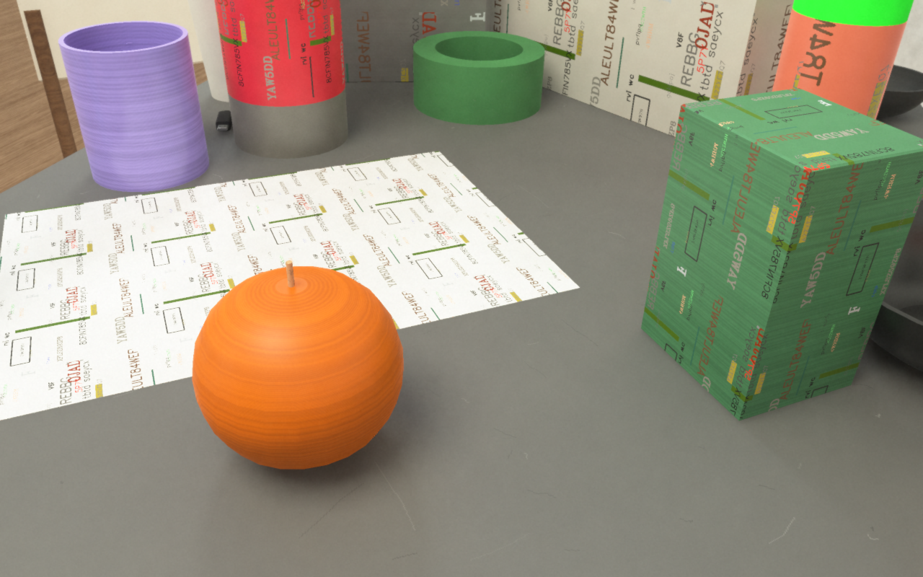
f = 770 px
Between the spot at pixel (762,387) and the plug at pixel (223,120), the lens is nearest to the spot at pixel (762,387).
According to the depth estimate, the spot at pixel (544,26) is 70.2 cm from the camera.
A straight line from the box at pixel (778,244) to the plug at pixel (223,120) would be 46.0 cm long.
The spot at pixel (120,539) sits 28.2 cm from the camera.
